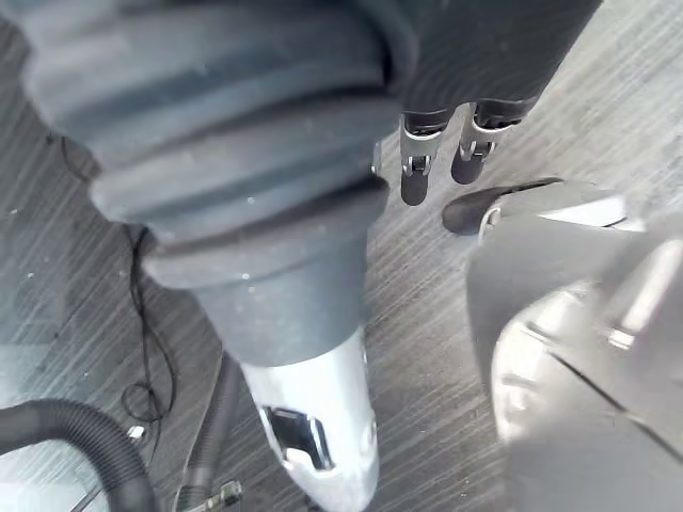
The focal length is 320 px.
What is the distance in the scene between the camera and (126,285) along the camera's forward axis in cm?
75.2

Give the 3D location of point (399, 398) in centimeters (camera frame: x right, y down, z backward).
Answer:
(13.1, 25.4, -63.4)

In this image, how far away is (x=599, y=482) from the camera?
0.370 ft

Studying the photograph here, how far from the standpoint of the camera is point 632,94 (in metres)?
0.489

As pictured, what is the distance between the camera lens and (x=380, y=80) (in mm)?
55

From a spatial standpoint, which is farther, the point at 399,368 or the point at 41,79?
the point at 399,368

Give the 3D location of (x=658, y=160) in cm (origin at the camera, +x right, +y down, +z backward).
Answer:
(50.6, -16.9, -49.1)

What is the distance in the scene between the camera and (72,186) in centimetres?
75.0

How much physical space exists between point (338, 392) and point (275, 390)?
0.012 metres

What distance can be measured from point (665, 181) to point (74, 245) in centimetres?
117.6

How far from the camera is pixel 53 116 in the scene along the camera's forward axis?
42mm

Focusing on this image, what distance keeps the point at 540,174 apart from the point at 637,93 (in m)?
0.180

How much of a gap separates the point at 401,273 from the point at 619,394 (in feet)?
1.593

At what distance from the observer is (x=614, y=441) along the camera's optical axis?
11.4 centimetres

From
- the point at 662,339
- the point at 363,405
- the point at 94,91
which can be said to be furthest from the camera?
the point at 662,339

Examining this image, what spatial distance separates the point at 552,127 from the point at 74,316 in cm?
109.3

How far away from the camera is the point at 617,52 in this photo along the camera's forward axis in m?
0.487

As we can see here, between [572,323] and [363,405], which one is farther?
[572,323]

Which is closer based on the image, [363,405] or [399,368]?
[363,405]

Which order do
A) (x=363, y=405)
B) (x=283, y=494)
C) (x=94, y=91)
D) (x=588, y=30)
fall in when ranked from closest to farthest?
(x=94, y=91) < (x=363, y=405) < (x=588, y=30) < (x=283, y=494)

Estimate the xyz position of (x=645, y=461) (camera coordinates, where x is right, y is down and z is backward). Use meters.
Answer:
(0.103, 0.063, -0.103)

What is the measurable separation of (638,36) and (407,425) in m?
0.758

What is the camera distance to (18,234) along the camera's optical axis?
2.658ft
